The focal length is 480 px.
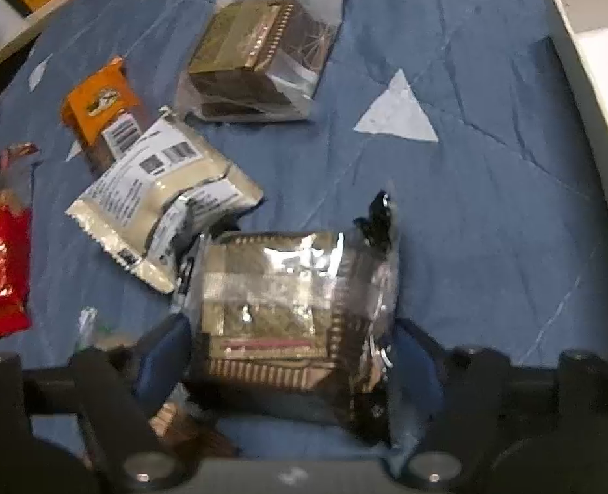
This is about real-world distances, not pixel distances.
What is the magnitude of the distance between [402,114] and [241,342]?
119 mm

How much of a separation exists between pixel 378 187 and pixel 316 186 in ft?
0.091

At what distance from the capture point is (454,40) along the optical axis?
0.672ft

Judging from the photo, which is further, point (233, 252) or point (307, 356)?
point (233, 252)

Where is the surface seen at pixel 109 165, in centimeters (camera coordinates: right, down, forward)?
(-9.7, -4.0, 22.6)

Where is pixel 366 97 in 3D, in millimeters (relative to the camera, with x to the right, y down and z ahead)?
(29, -68, 212)

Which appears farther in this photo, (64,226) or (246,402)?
(64,226)

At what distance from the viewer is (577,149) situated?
0.162 m

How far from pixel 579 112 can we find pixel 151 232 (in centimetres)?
18.4

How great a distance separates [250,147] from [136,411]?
0.566 ft

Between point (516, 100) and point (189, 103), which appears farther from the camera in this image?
point (189, 103)

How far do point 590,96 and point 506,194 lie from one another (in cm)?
5.2

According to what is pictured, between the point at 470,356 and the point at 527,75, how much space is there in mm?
145

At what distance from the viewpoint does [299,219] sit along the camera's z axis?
0.658ft

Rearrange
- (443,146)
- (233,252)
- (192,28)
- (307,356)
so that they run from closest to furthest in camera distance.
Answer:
(307,356) → (233,252) → (443,146) → (192,28)

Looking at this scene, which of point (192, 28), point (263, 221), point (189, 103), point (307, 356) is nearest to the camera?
point (307, 356)

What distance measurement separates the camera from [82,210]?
8.29 inches

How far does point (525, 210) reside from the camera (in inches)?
6.39

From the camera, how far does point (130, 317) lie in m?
0.211

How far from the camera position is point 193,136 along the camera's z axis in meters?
0.210

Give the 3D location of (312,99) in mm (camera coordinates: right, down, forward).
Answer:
(4, -70, 224)

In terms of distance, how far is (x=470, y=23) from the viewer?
0.206 metres

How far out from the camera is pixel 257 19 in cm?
21.7
